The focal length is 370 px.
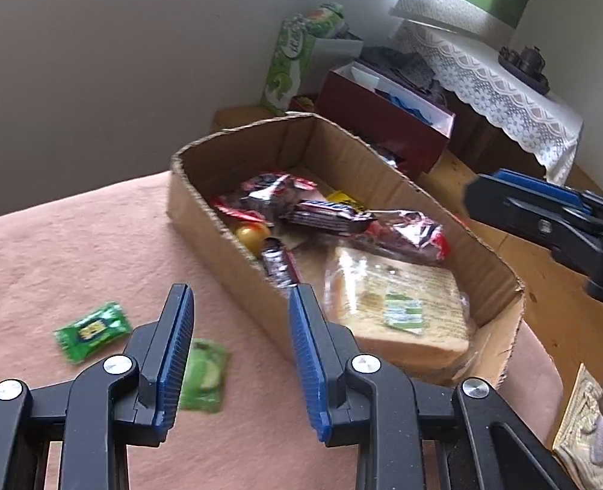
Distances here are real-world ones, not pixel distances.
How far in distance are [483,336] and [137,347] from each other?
28.1 centimetres

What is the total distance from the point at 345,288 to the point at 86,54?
61.8 centimetres

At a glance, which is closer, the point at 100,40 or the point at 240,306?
the point at 240,306

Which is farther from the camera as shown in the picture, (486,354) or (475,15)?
(475,15)

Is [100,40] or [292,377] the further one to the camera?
[100,40]

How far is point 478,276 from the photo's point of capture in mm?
296

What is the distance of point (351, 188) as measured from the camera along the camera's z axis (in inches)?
13.74

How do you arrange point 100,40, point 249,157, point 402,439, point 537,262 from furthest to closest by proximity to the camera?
1. point 537,262
2. point 100,40
3. point 249,157
4. point 402,439

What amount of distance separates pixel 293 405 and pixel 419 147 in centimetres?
68.6

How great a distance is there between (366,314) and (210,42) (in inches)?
27.64

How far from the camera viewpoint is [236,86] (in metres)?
0.844

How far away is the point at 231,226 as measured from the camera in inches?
11.09

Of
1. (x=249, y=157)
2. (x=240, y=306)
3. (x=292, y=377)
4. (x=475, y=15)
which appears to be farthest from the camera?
(x=475, y=15)

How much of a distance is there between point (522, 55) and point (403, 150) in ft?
2.649

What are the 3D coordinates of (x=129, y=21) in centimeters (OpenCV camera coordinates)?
(-30.5, -40.6, 53.1)

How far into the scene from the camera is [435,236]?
0.894 ft

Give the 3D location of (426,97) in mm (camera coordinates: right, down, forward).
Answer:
(335, -367, 868)

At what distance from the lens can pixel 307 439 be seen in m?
0.209

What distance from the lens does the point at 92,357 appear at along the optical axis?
0.191 m

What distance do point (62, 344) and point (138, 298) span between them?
62 millimetres

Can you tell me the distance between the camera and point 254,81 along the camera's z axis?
0.874 meters

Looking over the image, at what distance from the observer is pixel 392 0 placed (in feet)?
3.140

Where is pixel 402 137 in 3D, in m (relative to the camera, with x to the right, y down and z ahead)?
(0.229, -0.230, 0.776)
